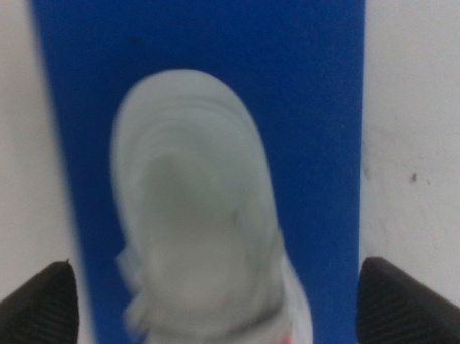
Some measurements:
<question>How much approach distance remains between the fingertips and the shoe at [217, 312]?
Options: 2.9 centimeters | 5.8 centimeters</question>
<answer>2.9 centimeters</answer>
